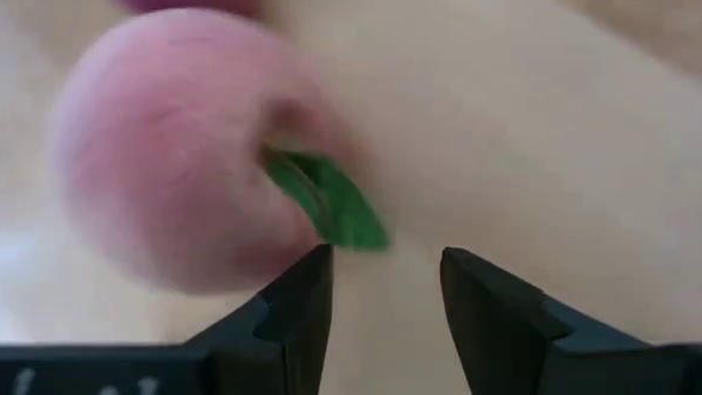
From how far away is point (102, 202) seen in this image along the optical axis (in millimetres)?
102

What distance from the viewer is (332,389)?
13.2 cm

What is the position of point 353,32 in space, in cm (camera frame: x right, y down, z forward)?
(0.1, -6.2, 14.4)

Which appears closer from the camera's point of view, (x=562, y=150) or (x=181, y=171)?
(x=181, y=171)

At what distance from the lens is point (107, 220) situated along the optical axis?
0.103m

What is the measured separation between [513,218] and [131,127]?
11.2cm

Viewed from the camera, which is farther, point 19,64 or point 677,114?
point 19,64

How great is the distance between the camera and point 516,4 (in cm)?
12.9

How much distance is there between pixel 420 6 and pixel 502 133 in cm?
5.5

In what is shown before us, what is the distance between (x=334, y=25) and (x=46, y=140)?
0.470ft

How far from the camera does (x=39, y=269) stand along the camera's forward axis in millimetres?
172

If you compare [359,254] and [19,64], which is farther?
[19,64]

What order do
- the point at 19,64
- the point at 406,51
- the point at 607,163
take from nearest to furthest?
the point at 607,163 → the point at 406,51 → the point at 19,64

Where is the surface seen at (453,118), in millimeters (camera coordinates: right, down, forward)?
(35, -27, 131)

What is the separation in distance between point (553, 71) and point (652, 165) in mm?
41

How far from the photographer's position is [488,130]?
0.418 feet

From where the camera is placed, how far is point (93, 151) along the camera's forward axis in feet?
0.330

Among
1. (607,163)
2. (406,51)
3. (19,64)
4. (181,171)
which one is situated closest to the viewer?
(181,171)

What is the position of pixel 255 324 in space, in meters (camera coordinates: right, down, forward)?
(-0.015, 0.020, 0.062)

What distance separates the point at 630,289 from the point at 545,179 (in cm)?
4.0

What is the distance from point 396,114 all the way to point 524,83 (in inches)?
1.69

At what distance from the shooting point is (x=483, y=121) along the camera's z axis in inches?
5.04

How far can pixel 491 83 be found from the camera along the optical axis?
0.129 metres
